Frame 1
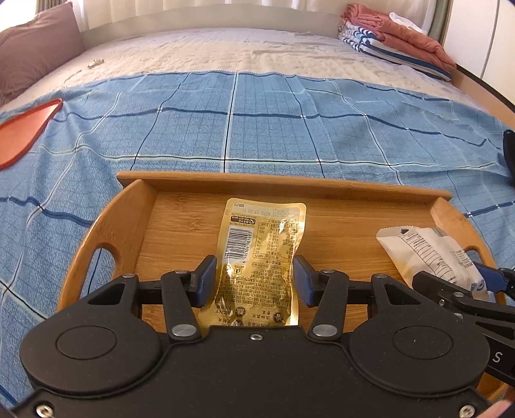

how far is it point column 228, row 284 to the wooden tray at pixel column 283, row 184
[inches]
Looks like 4.1 inches.
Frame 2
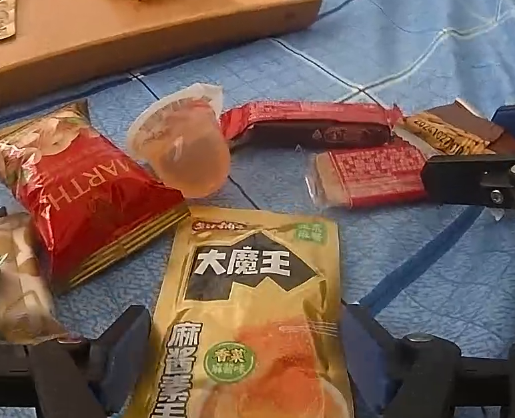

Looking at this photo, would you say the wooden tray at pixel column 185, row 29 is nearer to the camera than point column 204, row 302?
no
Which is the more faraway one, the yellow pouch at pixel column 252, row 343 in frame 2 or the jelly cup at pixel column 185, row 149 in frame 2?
The jelly cup is more distant.
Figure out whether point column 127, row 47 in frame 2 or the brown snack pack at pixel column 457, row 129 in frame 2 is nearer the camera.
The brown snack pack at pixel column 457, row 129 in frame 2, I think.
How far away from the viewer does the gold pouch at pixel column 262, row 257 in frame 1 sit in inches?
6.2 inches.
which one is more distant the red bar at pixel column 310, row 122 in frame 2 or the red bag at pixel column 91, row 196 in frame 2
the red bar
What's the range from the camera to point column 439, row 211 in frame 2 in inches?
It's about 8.3 inches away.
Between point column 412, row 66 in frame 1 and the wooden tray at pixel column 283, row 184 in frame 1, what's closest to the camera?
The wooden tray at pixel column 283, row 184 in frame 1 is nearer the lens.
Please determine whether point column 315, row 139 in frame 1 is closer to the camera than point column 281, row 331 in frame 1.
no
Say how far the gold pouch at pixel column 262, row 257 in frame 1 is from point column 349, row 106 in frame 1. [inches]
Best guess: 13.6 inches.
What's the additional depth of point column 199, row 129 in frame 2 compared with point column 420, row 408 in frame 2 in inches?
That's about 5.4 inches.
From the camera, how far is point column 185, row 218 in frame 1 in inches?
Approximately 7.7 inches.
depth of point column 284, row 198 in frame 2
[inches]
I'd estimate 8.6 inches.
